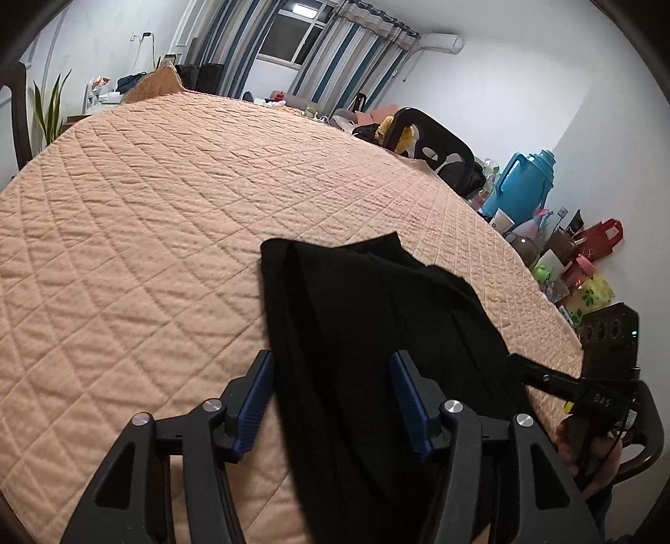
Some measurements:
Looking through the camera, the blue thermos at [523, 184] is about 61.1 cm away.
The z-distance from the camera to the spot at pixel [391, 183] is 43.5 cm.
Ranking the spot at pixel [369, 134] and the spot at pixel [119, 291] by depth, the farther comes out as the spot at pixel [369, 134].
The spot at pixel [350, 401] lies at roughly 11.2 cm from the camera.
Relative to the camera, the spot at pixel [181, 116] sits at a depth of 28.8 cm.
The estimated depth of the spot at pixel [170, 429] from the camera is 6.3 cm.
